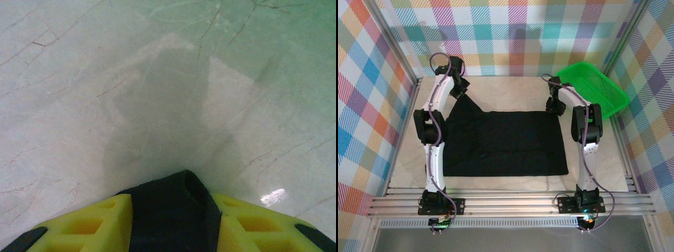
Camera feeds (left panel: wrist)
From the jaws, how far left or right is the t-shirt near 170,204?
right by 1 mm
